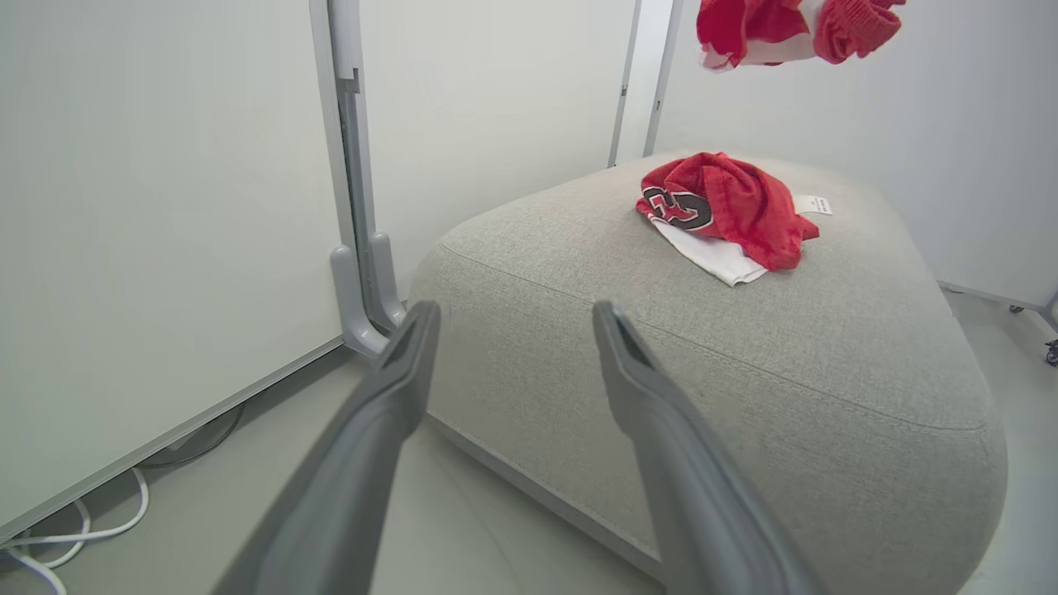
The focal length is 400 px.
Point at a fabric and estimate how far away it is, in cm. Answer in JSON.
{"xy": [711, 195], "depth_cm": 38.6}
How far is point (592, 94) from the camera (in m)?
1.20
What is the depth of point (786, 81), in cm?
109.8
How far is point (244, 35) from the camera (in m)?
0.45
